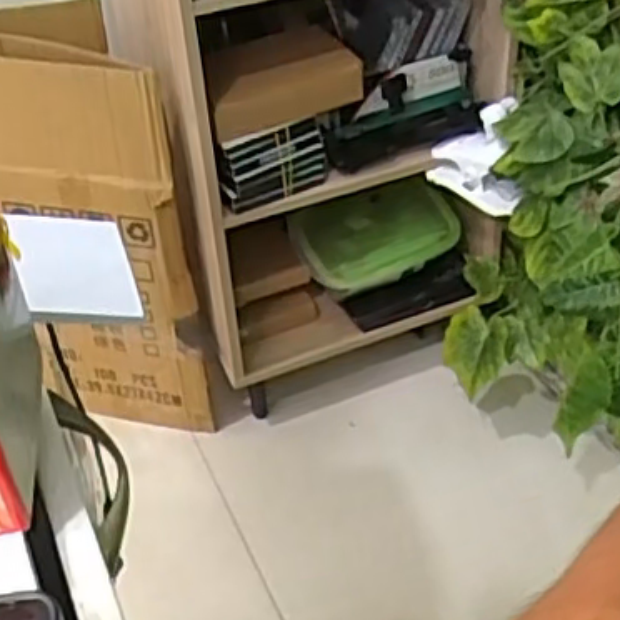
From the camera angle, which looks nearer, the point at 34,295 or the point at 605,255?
the point at 34,295

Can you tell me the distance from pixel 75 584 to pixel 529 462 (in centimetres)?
101.3

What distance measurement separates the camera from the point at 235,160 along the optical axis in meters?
1.111

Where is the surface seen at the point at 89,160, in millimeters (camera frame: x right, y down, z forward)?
(-258, -176, 1153)

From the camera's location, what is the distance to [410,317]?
1.386 m

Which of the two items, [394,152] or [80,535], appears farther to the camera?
[394,152]

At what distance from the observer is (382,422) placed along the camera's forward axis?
4.631 feet

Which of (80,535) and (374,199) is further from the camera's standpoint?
(374,199)

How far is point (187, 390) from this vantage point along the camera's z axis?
4.443ft

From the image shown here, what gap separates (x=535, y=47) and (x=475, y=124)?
6.12 inches

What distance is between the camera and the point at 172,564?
123.8 centimetres

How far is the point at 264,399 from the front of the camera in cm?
143.6

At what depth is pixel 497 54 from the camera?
1.170m

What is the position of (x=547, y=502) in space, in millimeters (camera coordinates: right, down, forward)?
(314, 253, 1279)

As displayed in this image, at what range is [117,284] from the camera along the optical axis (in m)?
0.519

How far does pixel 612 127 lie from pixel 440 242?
346mm

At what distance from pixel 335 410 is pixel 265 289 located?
8.65 inches

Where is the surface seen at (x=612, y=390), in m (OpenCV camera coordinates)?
(0.316, 0.084, 1.008)

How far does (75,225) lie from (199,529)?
797mm

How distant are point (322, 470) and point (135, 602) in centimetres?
30.9

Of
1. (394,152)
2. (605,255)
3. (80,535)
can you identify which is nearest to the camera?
(80,535)

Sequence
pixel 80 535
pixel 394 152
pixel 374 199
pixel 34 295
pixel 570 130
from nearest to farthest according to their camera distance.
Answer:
1. pixel 80 535
2. pixel 34 295
3. pixel 570 130
4. pixel 394 152
5. pixel 374 199

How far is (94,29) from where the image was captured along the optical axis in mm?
1250
